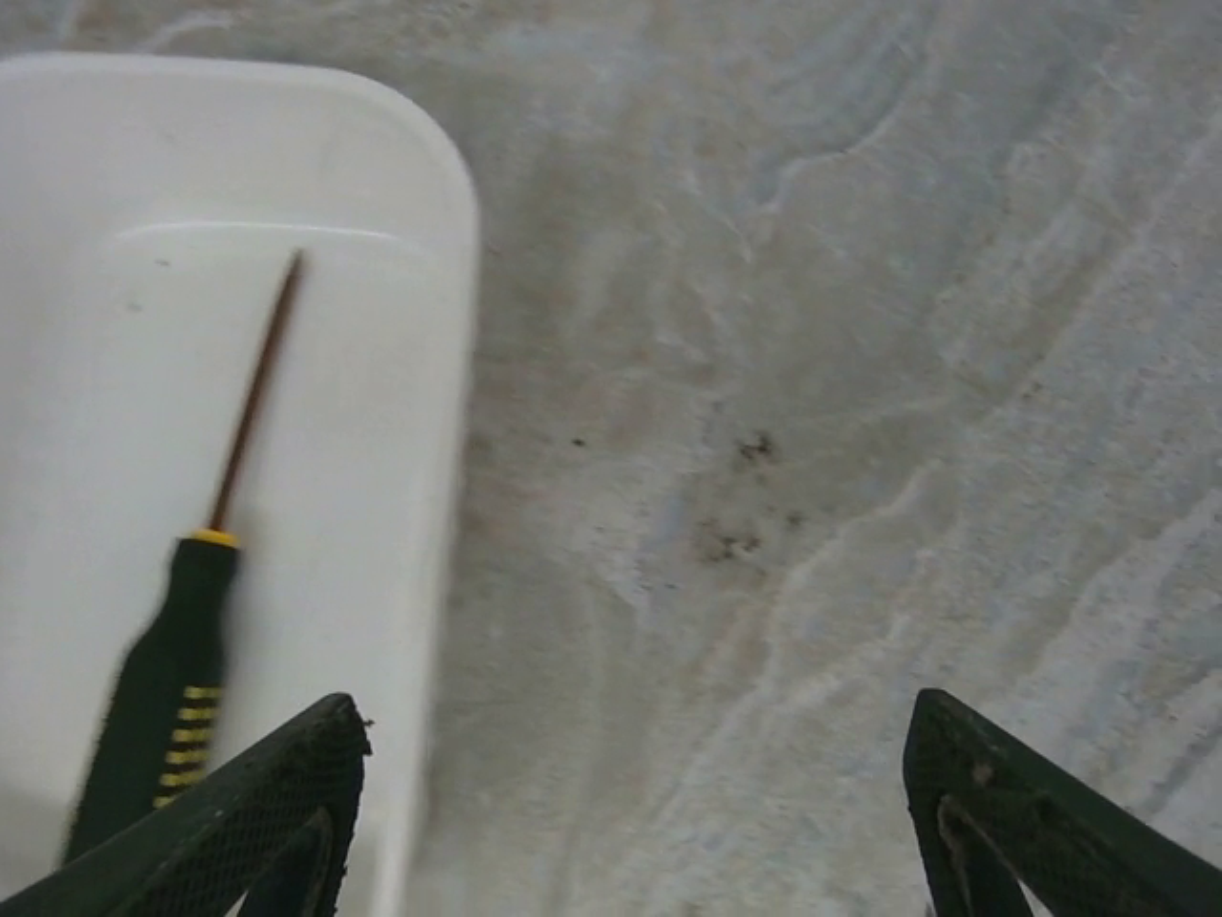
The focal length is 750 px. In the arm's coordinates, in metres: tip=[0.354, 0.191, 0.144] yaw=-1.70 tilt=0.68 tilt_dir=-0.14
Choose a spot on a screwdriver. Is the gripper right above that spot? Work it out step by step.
Screwdriver: at (168, 698)
Where the gripper would land: (628, 672)
Offset right in the picture ≈ -0.124 m
Offset up in the picture ≈ -0.006 m
Picture right, in the arm's axes = (cos(yaw), sin(yaw)) = (cos(-1.70), sin(-1.70)) = (-0.129, -0.992)
Picture up, in the arm's axes = (-sin(yaw), cos(yaw)) = (0.992, -0.129)
Move = offset right × picture right + offset up × picture up = -0.124 × (-0.129, -0.992) + (-0.006) × (0.992, -0.129) = (0.010, 0.124) m
Goal = tip + move = (0.354, 0.191) + (0.010, 0.124) = (0.364, 0.315) m
Length of the move = √(0.010² + 0.124²) = 0.124 m
Lined up (within 0.02 m)? 0.124 ≥ 0.02, so no
